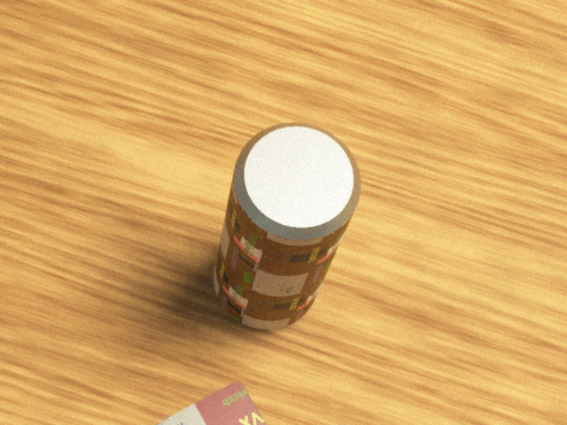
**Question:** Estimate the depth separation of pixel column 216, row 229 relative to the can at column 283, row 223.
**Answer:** ~0.14 meters.

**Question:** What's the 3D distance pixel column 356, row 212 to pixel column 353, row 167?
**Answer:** ~0.14 meters.

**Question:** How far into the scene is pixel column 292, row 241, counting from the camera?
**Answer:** ~0.51 meters.

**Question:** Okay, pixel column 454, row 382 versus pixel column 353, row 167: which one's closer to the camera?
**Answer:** Pixel column 353, row 167.

